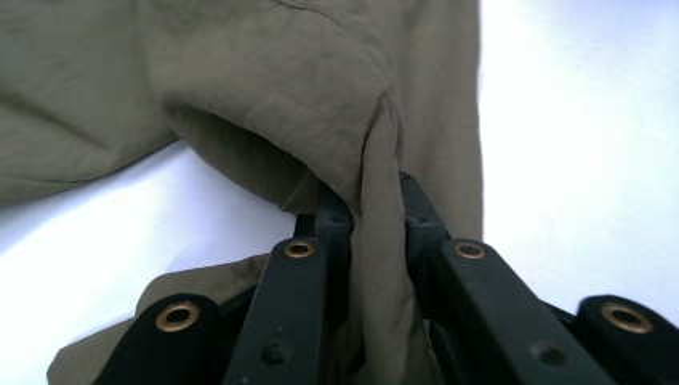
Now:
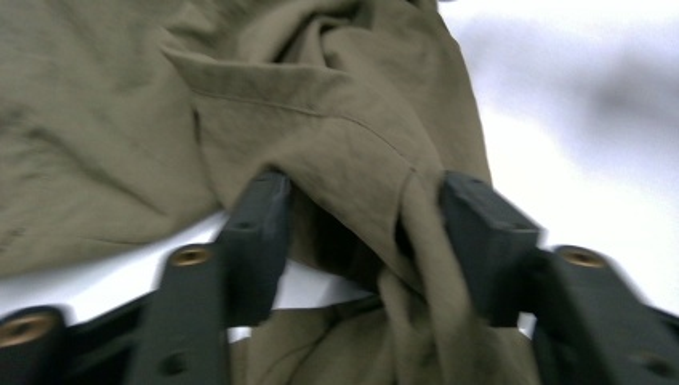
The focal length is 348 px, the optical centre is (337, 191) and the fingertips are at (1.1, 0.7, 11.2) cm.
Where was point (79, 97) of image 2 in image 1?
out of view
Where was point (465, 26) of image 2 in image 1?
out of view
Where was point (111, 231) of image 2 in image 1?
[39, 169]
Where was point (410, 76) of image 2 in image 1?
out of view
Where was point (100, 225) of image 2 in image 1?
[24, 161]
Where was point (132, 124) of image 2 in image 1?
[56, 38]
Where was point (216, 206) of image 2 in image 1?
[169, 135]
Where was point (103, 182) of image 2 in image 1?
[24, 110]
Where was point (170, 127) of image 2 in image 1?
[108, 41]
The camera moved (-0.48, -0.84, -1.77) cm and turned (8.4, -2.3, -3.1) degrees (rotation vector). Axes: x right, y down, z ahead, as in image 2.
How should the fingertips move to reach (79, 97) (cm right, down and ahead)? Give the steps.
Same point in image 1: out of view, so can't triangulate
Estimated depth ~ 15.1 cm
Right of the camera ~ -11.4 cm
Down from the camera ~ -4.2 cm
Offset = (right, down, depth) - fingertips = (-11.4, -4.2, 15.1) - (1.1, 0.7, 11.2) = (-12.5, -4.9, 3.9) cm
Between the fingers? no
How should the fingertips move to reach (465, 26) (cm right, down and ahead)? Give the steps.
Same point in image 1: out of view, so can't triangulate
Estimated depth ~ 25.7 cm
Right of the camera = (x - centre x) * depth / focal length = (465 - 337) * 25.7 / 348 = 9.5 cm
Down from the camera = (y - centre y) * depth / focal length = (26 - 191) * 25.7 / 348 = -12.2 cm
Offset = (right, down, depth) - fingertips = (9.5, -12.2, 25.7) - (1.1, 0.7, 11.2) = (8.4, -12.9, 14.5) cm
Between the fingers? no
